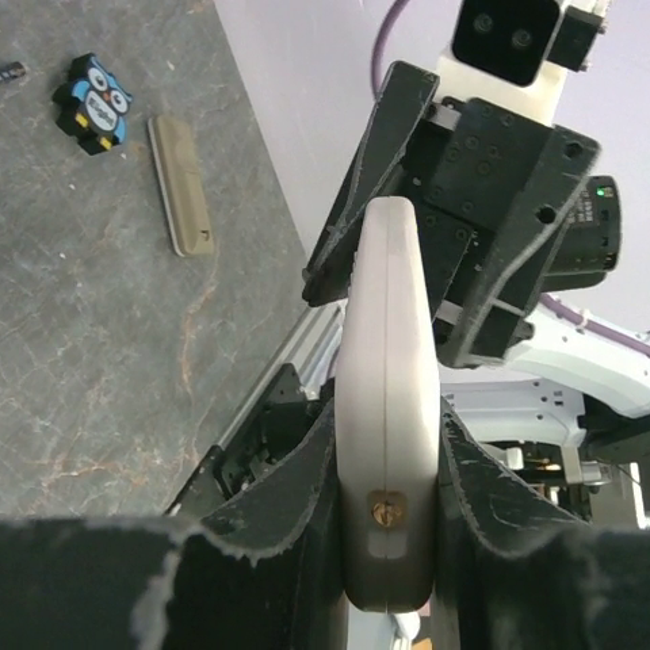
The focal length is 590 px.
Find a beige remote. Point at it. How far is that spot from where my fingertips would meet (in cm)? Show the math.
Where the fingertips would meet: at (389, 400), depth ≈ 14.9 cm
Beige remote: at (169, 134), depth ≈ 54.4 cm
Ahead = object depth - fingertip depth = 54.4 - 14.9 = 39.5 cm
Right of the fingertips ≈ -21.0 cm
Down from the fingertips ≈ -19.8 cm
Total distance = √(ahead² + right² + down²) = √(39.5² + (-21.0)² + (-19.8)²) = 48.9 cm
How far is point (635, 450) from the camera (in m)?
0.53
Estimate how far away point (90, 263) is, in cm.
44.9
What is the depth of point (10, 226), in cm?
38.7
